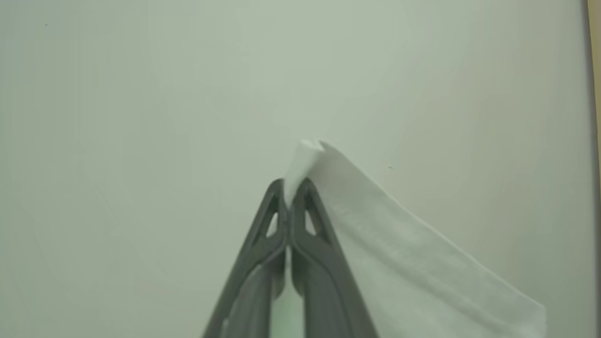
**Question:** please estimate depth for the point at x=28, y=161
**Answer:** Looking through the camera, the point at x=28, y=161 is about 0.390 m away.

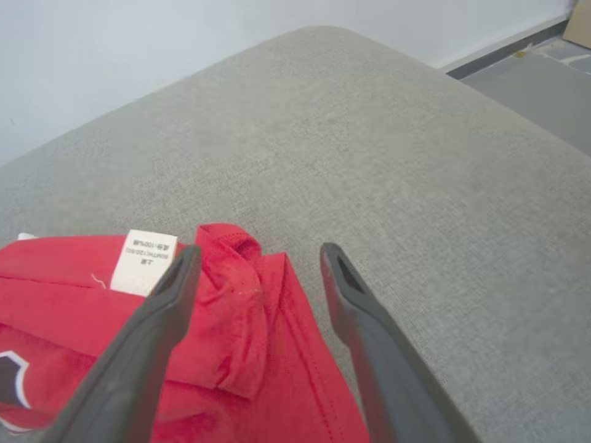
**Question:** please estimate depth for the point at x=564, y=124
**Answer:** Looking through the camera, the point at x=564, y=124 is about 0.689 m away.

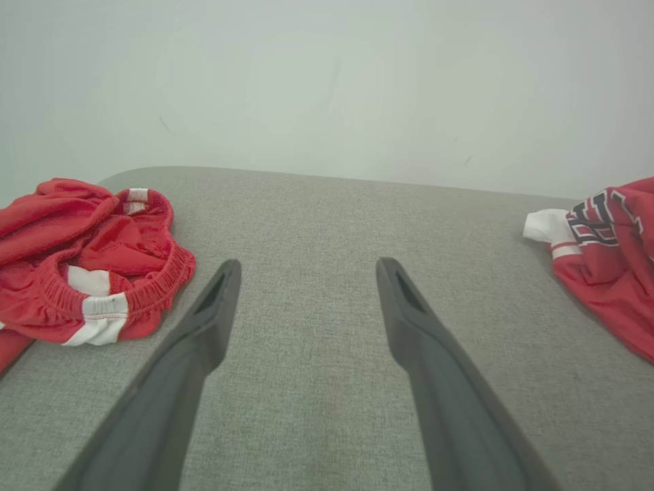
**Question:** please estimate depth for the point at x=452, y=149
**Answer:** Looking through the camera, the point at x=452, y=149 is about 0.656 m away.

